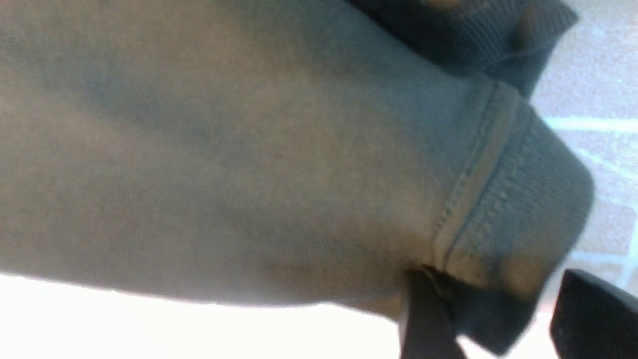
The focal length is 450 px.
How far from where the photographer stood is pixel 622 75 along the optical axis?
104 millimetres

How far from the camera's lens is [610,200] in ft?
0.403

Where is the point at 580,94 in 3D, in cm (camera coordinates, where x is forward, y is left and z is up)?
(10.9, -6.0, 2.2)

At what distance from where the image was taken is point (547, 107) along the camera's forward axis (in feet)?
0.367

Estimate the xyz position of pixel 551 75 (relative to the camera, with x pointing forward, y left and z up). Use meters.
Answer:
(0.108, -0.053, 0.027)

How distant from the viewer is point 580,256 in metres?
0.135

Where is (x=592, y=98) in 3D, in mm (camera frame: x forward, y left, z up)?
(109, -63, 21)

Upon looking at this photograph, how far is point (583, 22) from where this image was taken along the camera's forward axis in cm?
10.0

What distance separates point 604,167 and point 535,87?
0.098 feet

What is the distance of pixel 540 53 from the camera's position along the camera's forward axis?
0.341ft

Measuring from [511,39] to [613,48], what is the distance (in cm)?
2.3

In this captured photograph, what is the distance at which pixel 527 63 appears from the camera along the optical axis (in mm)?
106

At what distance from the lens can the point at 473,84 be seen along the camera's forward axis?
0.350 feet

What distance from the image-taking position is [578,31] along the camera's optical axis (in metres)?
0.101
